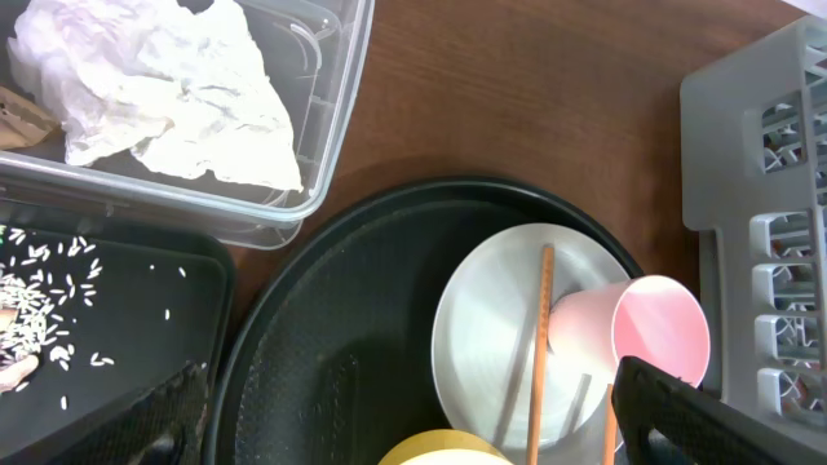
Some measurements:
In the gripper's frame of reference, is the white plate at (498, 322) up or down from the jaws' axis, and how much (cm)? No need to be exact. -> down: 13
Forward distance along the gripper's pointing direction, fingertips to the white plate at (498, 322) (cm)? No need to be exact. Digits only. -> 19
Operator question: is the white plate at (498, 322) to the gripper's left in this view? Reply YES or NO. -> NO.
